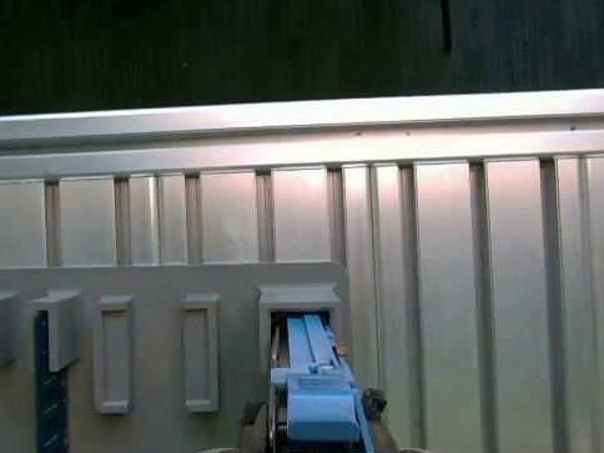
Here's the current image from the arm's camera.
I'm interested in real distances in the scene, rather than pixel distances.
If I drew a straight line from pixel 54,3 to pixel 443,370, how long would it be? 116 cm.
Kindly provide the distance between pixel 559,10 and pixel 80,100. 110 cm.
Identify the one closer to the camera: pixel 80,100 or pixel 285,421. Pixel 285,421.
